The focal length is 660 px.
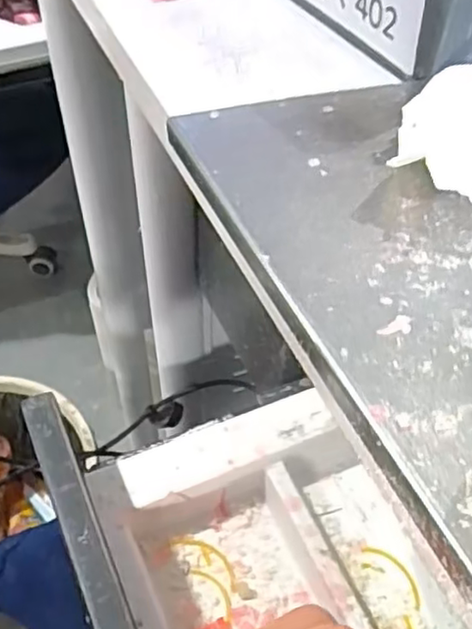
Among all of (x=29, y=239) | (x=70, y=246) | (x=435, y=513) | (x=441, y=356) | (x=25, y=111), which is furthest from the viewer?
(x=70, y=246)

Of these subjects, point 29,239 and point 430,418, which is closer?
point 430,418

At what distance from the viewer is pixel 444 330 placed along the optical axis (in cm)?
22.3

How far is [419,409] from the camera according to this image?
0.668 feet

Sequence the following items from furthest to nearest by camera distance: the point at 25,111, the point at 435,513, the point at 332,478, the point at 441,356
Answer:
1. the point at 25,111
2. the point at 332,478
3. the point at 441,356
4. the point at 435,513

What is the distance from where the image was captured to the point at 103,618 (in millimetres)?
245

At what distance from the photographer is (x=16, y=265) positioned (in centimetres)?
139.2

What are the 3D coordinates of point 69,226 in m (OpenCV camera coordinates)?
(-0.367, -0.192, 1.505)

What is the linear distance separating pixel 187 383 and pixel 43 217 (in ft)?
3.25

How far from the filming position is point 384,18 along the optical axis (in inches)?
12.60

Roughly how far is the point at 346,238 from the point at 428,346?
5.6 cm

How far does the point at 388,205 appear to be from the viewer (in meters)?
0.26

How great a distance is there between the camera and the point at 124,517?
0.32 m

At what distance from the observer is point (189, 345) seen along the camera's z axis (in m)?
0.58

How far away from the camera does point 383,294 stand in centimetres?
23.4

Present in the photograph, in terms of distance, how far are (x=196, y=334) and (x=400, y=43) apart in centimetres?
30.8

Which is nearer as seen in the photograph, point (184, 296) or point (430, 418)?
point (430, 418)

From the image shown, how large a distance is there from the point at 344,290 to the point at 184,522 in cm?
18.0

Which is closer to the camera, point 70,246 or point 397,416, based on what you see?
point 397,416

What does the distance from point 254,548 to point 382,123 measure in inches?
8.74

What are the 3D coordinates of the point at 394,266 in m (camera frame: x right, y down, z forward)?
(0.058, -0.017, 0.243)

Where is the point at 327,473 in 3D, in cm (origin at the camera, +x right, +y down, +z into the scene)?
(5.3, 9.2, 37.6)

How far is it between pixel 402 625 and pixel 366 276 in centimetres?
19.1
